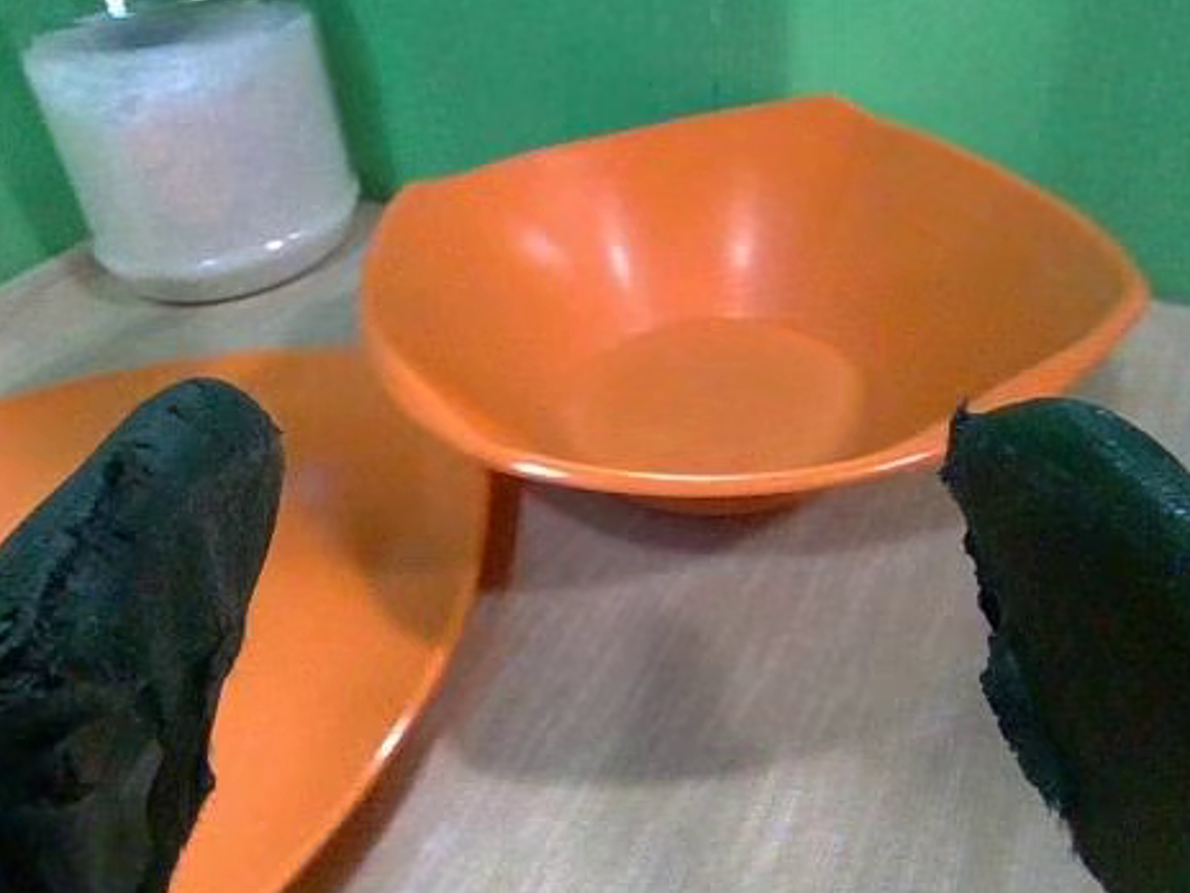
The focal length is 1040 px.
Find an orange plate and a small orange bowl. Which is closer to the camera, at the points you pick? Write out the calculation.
Orange plate: at (360, 601), depth: about 25.1 cm
Small orange bowl: at (742, 306), depth: about 33.5 cm
Compare the depths: 25.1 < 33.5
Closer to the camera: orange plate
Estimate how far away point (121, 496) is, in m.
0.075
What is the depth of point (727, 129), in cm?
34.1
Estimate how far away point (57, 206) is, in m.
0.436
